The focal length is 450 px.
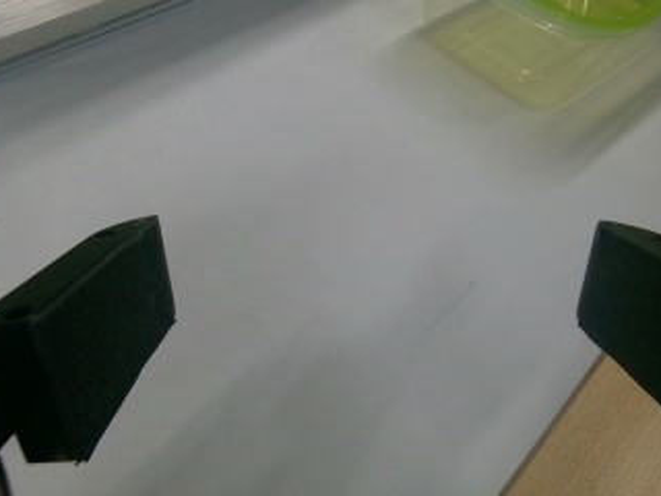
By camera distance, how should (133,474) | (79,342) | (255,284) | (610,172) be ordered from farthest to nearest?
(610,172) > (255,284) > (133,474) > (79,342)

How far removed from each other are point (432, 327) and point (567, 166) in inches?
3.97

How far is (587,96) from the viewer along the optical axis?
0.214 metres

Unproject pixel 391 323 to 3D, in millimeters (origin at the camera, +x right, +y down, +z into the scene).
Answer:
(20, 25, 147)

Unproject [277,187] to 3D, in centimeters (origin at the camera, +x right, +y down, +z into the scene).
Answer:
(-2.0, -2.4, 17.5)

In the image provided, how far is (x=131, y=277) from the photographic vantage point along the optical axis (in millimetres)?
82

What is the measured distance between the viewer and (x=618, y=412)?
0.143m

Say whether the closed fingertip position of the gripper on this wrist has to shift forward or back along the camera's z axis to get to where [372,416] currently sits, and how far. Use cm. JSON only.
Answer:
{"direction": "forward", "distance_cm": 1.9}

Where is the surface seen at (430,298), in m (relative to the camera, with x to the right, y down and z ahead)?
(0.034, 0.017, 0.152)

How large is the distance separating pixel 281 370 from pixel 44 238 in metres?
0.096

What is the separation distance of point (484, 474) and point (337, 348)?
5.5 cm

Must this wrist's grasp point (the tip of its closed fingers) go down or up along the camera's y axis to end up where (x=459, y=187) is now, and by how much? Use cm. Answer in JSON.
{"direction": "up", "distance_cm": 2.7}

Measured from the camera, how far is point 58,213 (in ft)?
0.538

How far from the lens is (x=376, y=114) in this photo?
20.0 centimetres

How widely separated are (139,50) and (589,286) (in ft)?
0.710

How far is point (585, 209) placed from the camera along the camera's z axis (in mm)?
176

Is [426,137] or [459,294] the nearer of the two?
[459,294]

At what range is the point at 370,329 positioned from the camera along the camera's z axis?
0.476 ft

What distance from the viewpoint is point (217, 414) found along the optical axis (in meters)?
0.129

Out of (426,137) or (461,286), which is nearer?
(461,286)

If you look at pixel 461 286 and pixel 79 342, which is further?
pixel 461 286

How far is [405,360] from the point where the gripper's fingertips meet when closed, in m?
0.045

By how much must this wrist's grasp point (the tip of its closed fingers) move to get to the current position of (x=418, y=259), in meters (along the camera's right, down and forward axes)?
(0.018, 0.002, 0.049)

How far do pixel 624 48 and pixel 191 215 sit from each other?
242 mm

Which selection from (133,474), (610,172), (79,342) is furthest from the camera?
(610,172)

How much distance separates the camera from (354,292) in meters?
0.152

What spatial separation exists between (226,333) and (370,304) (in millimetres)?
48
